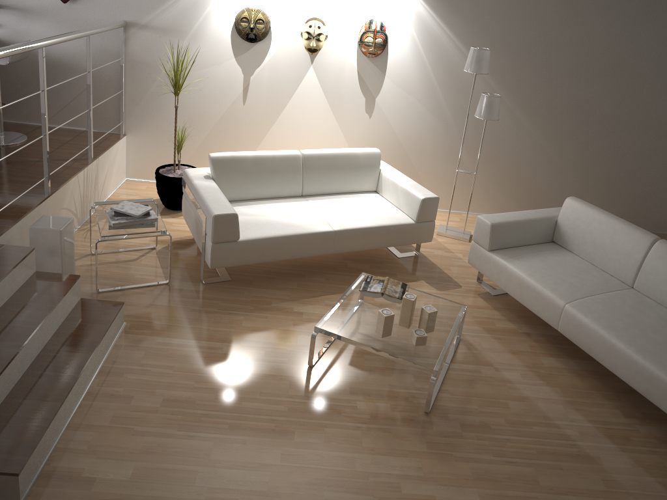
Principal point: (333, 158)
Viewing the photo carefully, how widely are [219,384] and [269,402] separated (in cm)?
29

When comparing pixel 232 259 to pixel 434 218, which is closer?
pixel 232 259

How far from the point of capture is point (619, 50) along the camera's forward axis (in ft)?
17.1

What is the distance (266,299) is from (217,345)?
1.90 feet

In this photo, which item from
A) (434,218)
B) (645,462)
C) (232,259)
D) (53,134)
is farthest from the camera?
(53,134)

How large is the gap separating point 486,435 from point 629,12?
13.0ft

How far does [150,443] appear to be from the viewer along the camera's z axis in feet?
8.43

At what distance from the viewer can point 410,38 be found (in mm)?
5142

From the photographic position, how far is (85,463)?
243 centimetres

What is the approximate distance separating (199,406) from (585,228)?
282 centimetres

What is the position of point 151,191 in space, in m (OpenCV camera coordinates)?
(-1.69, 0.30, 5.31)

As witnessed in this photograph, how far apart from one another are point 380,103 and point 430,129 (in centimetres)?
55

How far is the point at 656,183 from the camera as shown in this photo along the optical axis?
18.4 ft

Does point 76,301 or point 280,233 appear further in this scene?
point 280,233

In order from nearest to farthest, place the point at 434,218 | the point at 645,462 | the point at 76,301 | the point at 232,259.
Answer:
the point at 645,462 → the point at 76,301 → the point at 232,259 → the point at 434,218

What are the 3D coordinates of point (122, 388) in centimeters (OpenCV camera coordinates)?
(-106, 116, 287)

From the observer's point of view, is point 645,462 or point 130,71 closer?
point 645,462

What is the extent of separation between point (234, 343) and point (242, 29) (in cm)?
283

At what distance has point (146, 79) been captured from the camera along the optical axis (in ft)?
17.2

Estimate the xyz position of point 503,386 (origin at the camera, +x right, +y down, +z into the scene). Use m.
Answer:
(0.96, 1.29, 3.22)

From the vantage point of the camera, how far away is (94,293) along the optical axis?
3636 mm

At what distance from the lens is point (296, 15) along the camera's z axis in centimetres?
507

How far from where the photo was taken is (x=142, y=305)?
3.57 m
